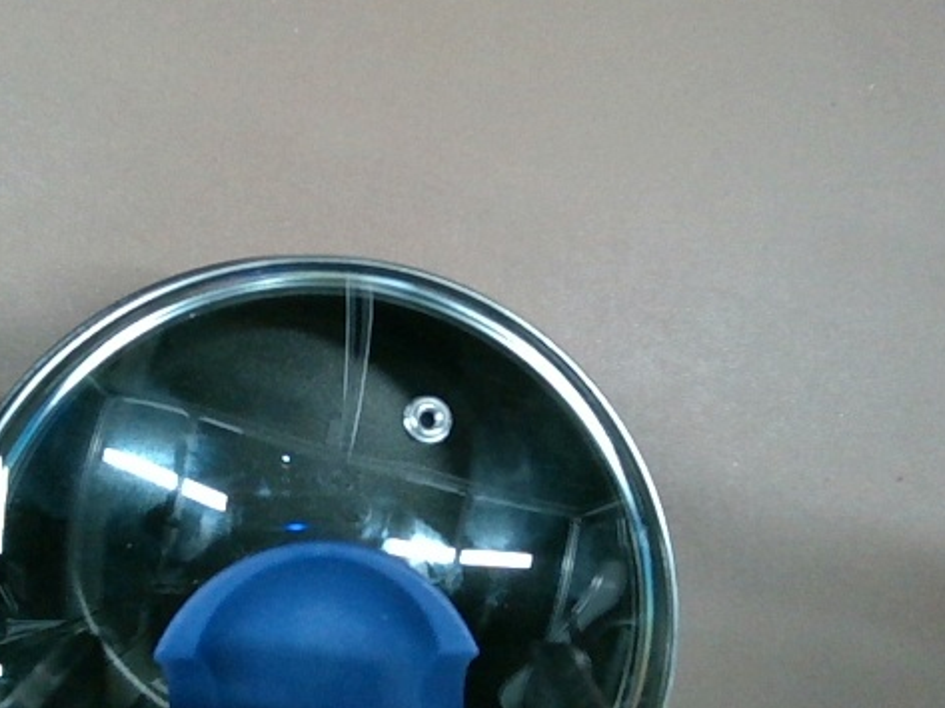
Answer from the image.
how far is the blue knob located at column 314, row 663 away from the gripper tips
(Unit: meters) Reply in plain English.
Answer:
Distance from the fingertips to the blue knob located at column 314, row 663: 0.025m.
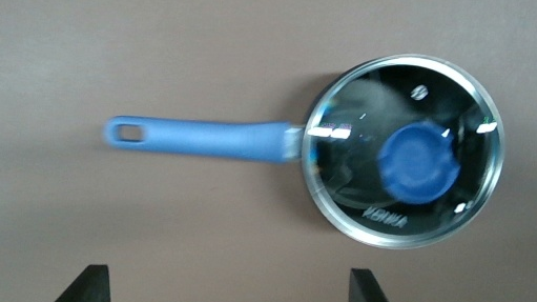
how far is the blue knob located at column 418, row 168 away from the gripper tips
(Unit: meters) Reply in plain English.
Answer:
Distance from the fingertips to the blue knob located at column 418, row 168: 0.215m.
